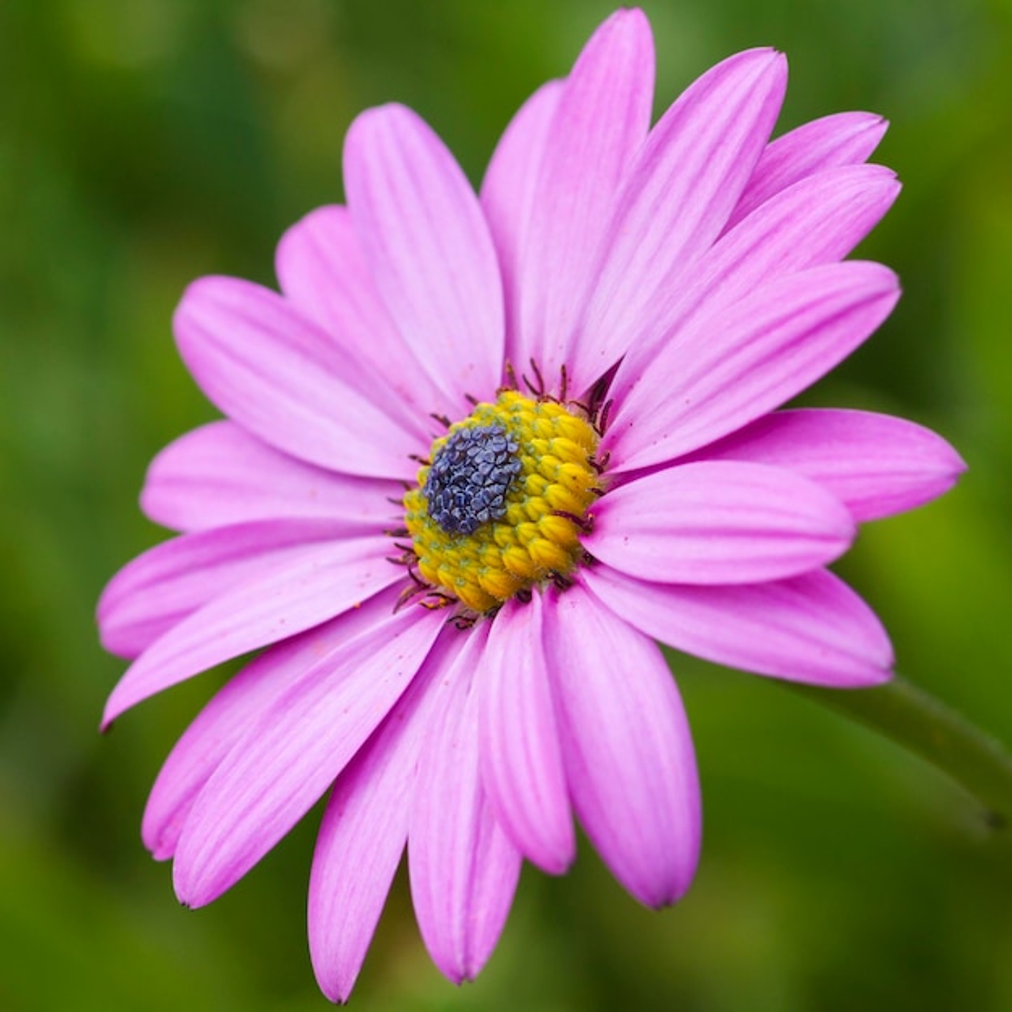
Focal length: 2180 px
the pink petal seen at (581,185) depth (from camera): 0.141 m
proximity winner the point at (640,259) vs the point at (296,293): The point at (640,259)
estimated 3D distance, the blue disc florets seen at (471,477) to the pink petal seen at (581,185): 0.020 m
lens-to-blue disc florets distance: 0.142 m
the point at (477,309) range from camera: 0.150 m
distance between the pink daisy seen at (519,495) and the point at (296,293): 0.027 m
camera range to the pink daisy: 0.141 m
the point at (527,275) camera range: 0.146 m
